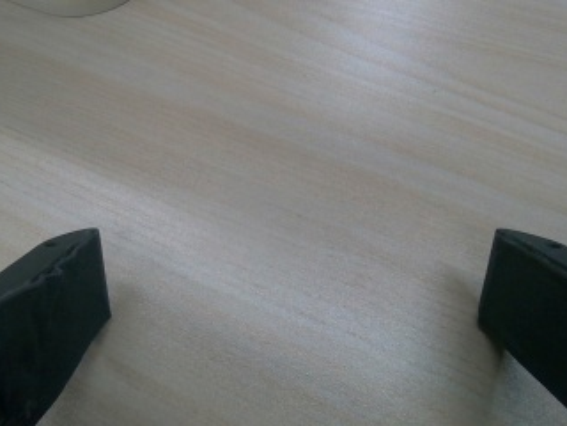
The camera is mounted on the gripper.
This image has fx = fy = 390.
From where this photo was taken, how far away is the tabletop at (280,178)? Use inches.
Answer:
4.8 inches.
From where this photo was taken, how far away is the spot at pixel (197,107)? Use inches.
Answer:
5.2 inches.
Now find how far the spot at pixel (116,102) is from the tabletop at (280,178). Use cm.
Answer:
6.5 centimeters.
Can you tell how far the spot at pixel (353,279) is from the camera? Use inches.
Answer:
4.2 inches.
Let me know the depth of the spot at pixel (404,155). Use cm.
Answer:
12.8 centimeters.
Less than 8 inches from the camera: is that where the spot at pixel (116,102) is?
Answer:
Yep.
